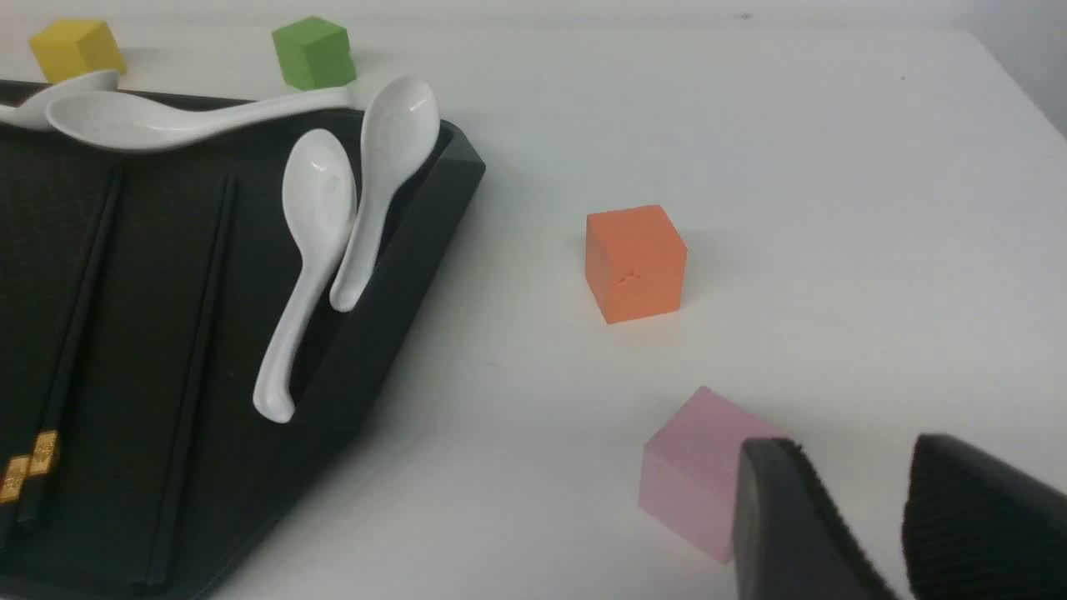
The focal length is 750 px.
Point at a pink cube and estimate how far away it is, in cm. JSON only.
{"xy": [687, 497], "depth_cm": 23.1}
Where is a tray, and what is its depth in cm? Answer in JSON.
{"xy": [150, 259], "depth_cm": 35.8}
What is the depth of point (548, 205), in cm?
38.2
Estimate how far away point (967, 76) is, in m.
0.460
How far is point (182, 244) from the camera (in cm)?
36.5
